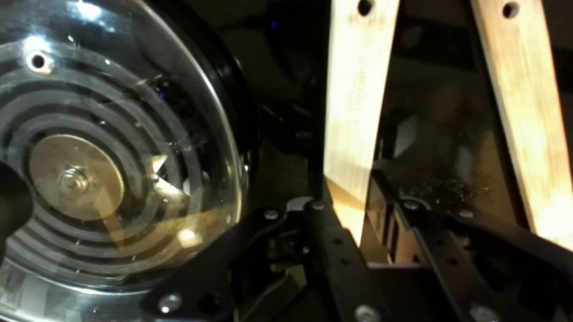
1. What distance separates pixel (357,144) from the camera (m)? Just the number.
0.154
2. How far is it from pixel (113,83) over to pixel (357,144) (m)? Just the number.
0.123
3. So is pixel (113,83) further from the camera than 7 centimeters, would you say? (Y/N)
Y
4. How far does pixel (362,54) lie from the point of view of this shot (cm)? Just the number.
13.6
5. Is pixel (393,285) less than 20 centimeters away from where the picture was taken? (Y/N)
Y
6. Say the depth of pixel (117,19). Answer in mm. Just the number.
148
